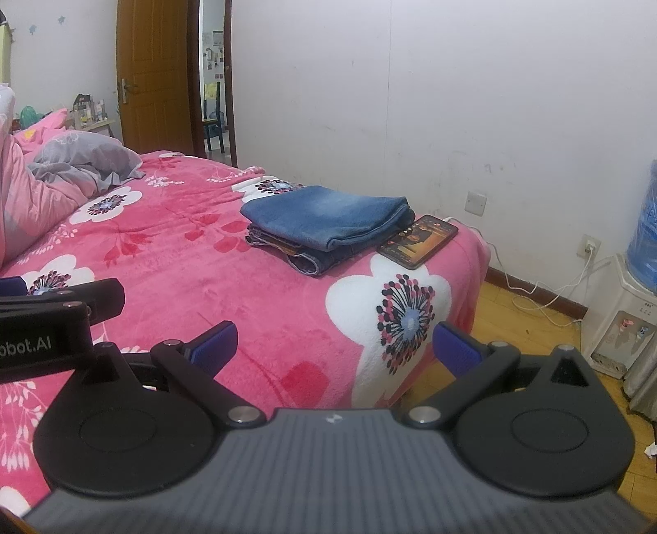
From where the picture was taken, the pink flowered bed near [164, 263] is about 426 millimetres away.
From where the picture was taken, the phone near [417, 242] is about 477 millimetres away.
From the lens, pixel [522, 221] is about 1027 millimetres away.
The real-world distance between the pink flowered bed near [164, 263] and pixel [395, 88] is approximately 1122 millimetres.
The distance from the camera to pixel [395, 88] comes out to 1132 millimetres.
The distance from the camera to pixel [563, 75] is 698 millimetres.
Pixel [386, 332] and the phone near [417, 242] are 185 millimetres apart.
Between pixel [386, 332] and pixel [502, 203], the one that lies farther from the camera is pixel [502, 203].
